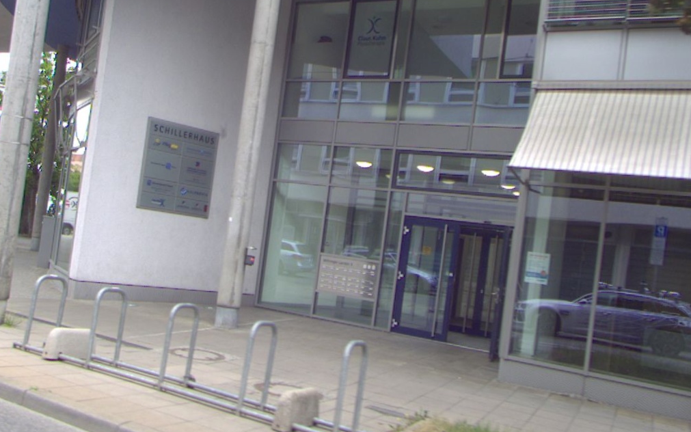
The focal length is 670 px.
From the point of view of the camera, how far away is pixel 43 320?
369 inches

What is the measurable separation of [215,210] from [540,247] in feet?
21.6

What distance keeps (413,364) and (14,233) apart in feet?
19.4

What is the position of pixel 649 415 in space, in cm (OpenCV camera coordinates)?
(378, 242, 897)

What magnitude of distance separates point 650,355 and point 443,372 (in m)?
5.57

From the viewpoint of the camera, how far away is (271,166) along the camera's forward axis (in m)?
14.8

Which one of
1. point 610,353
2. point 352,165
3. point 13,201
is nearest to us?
point 13,201

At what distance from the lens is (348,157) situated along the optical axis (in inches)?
597

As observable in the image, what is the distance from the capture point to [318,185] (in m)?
14.4

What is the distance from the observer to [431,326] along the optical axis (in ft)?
51.0

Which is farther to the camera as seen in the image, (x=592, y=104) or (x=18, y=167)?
(x=592, y=104)

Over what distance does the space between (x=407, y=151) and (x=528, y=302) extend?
4.34 metres

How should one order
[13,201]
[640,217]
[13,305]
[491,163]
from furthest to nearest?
[640,217]
[491,163]
[13,305]
[13,201]

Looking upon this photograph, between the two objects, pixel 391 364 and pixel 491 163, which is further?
pixel 491 163

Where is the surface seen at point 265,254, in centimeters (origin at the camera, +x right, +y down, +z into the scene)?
(-178, 81, 1469)

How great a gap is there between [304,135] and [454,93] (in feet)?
10.6

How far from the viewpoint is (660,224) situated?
25.7 meters

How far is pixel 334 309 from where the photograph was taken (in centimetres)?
1641

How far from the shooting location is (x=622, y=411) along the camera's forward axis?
9.01 m

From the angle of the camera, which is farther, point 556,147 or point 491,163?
point 491,163

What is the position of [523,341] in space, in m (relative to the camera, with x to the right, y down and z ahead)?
(2.60, 1.80, 10.35)

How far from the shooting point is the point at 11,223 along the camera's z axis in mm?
8231

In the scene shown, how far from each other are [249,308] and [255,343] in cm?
426
